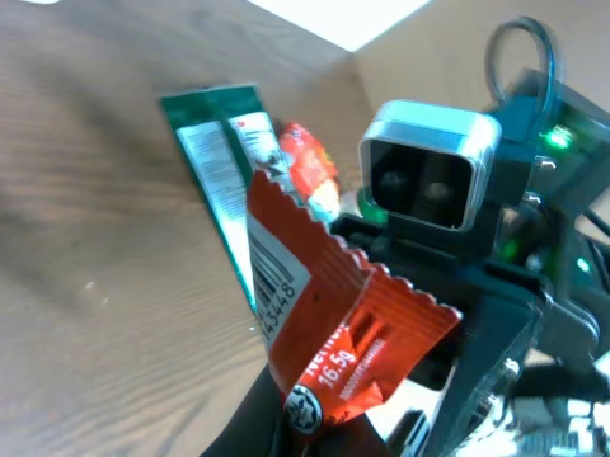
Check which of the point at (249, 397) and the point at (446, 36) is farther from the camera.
point at (446, 36)

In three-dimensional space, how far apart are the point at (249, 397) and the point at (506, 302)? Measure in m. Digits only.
0.121

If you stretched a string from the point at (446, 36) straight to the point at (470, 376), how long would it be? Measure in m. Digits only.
0.935

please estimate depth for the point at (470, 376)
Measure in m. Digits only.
0.141

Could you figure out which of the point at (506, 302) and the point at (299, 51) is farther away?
point at (299, 51)

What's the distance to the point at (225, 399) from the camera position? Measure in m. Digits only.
0.395

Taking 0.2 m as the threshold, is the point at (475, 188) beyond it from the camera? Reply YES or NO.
NO.

